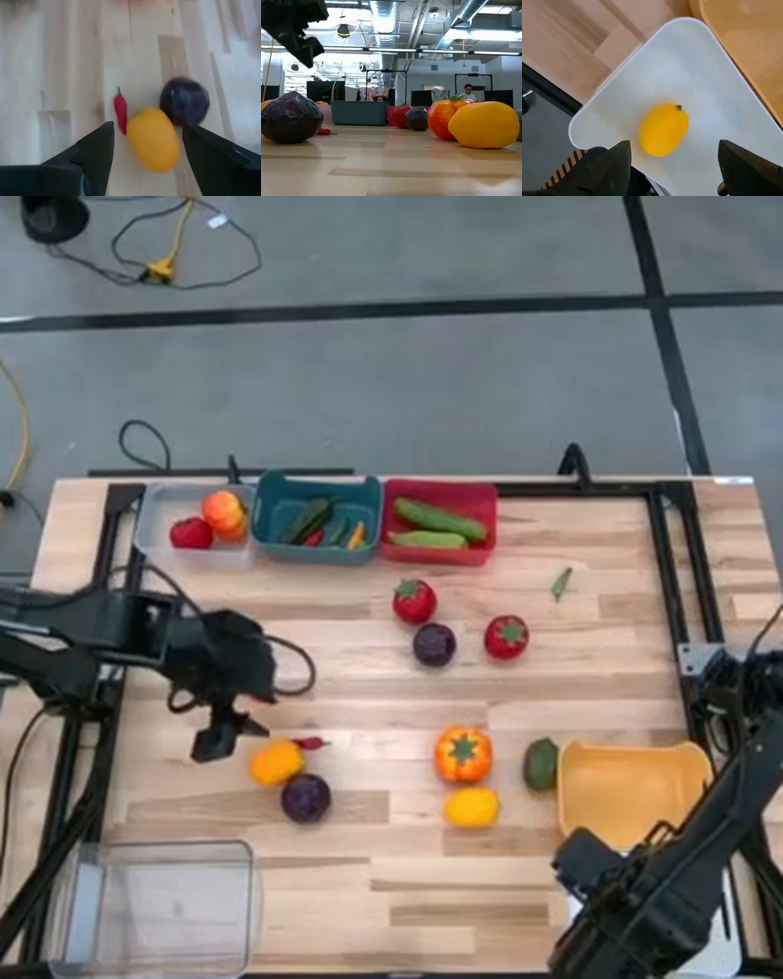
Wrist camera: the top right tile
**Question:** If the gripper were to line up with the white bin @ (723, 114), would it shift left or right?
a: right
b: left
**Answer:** a: right

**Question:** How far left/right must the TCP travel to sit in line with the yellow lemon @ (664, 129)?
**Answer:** Left 0.2 cm

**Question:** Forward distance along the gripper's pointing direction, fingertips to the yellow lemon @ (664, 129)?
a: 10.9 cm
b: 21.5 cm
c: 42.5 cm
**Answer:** a: 10.9 cm

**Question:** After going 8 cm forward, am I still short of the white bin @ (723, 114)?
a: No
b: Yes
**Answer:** b: Yes

